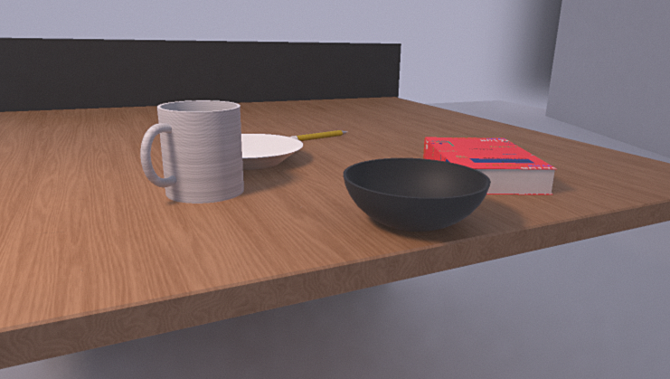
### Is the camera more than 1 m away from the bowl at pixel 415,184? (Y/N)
N.

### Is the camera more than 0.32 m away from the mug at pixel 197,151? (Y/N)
Y.

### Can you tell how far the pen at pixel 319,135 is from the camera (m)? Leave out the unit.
0.904

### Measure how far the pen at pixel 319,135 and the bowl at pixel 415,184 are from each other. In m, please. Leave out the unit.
0.363

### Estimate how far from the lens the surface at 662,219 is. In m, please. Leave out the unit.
0.606

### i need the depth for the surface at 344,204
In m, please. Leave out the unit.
0.568

